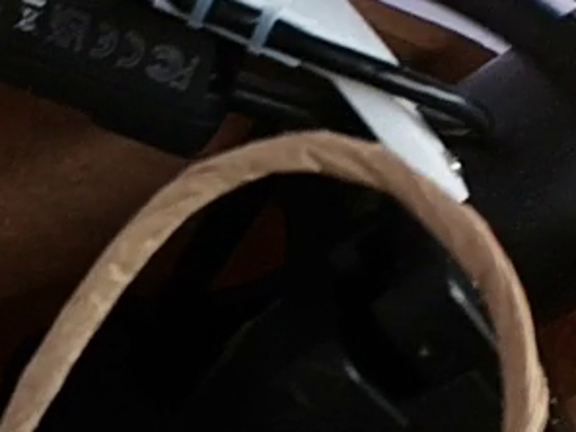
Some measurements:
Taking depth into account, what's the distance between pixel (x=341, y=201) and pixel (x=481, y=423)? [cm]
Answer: 4.6 cm.
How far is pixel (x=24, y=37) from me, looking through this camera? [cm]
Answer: 10.0 cm.
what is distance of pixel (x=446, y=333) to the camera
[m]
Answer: 0.095 m.
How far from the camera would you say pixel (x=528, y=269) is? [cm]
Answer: 11.6 cm.
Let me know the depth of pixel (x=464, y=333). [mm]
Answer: 95 mm.
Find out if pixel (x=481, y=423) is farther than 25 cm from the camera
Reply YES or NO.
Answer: NO.
